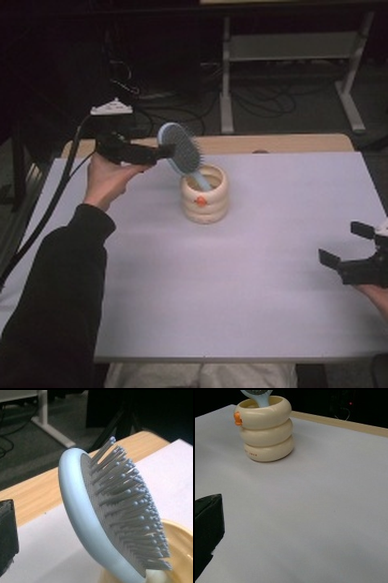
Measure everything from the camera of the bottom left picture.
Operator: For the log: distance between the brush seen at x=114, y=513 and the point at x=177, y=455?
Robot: 44.1 cm.
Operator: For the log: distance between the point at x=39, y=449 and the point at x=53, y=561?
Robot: 140.0 cm.
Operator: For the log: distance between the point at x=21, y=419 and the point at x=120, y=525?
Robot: 192.2 cm.
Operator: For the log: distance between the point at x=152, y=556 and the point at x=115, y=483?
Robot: 5.4 cm.
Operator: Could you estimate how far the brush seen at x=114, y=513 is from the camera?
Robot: 11.4 cm.
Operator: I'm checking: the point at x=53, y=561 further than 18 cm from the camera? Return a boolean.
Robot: True
